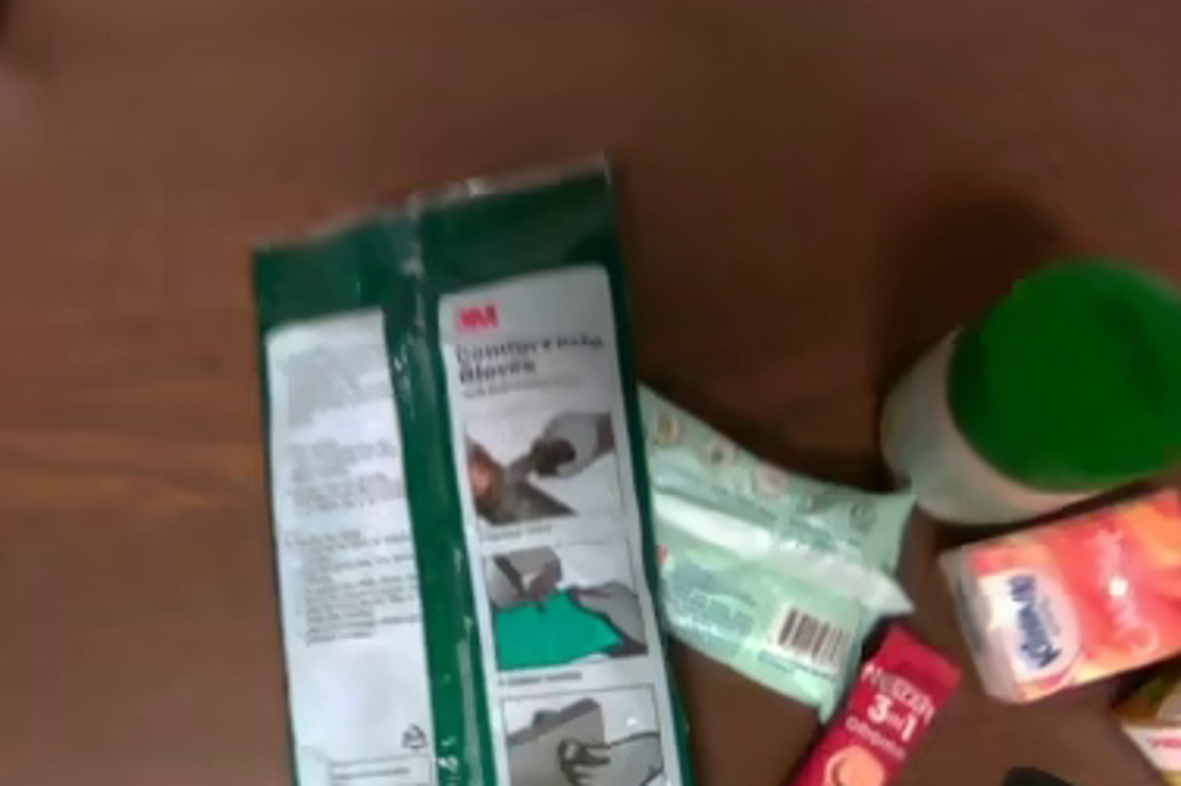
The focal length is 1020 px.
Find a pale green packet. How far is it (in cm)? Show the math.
Location: (778, 543)
Endpoints: (713, 654), (785, 474)
Apparent size = sqrt((785 - 713)^2 + (654 - 474)^2) = 194 px
Actual size ≈ 6.4 cm
Depth = focal length * actual size / apparent size = 1020 * 6.4 / 194 = 33.6 cm
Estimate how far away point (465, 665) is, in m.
0.34
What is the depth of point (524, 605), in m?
0.33
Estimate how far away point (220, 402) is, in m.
0.38
